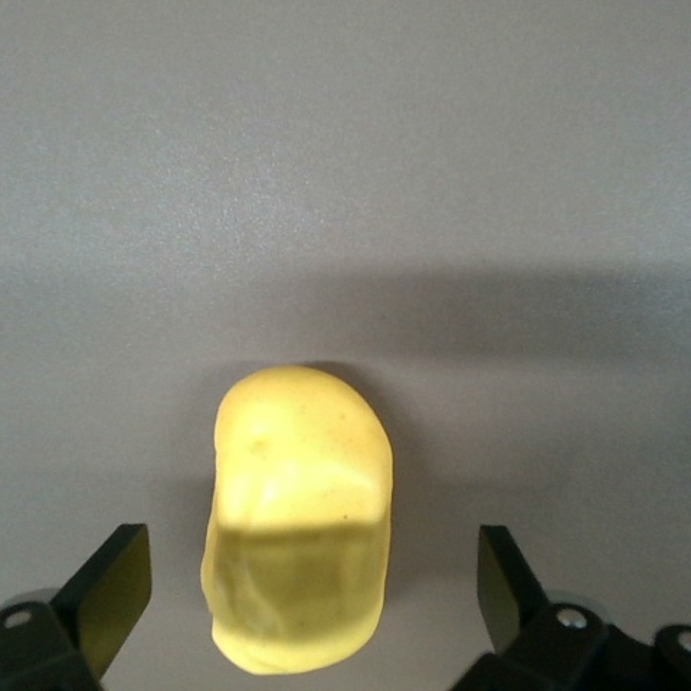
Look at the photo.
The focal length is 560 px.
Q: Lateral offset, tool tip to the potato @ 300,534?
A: left by 0.3 cm
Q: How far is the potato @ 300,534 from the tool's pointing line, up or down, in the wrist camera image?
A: up by 1.6 cm
